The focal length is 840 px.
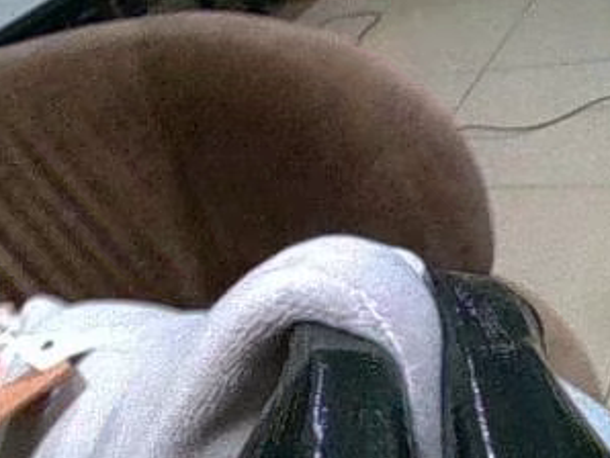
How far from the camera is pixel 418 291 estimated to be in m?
0.086

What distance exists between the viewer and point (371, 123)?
764 mm

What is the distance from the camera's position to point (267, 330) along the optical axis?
8.8 cm

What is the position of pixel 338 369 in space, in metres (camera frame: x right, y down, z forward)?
(0.003, 0.013, 0.074)

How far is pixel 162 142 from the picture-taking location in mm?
863

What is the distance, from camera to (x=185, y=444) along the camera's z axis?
0.313 feet

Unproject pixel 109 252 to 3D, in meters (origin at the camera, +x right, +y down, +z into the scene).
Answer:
(-0.199, 0.025, 0.860)

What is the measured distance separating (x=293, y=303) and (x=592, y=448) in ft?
0.107

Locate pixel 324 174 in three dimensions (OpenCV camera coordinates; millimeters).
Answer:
(19, -51, 799)

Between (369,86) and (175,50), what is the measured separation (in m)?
0.220

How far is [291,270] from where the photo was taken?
8.9 cm

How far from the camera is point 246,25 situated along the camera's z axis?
0.859 m

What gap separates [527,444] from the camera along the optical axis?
0.217 feet

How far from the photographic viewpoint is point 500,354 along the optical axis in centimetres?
7.7
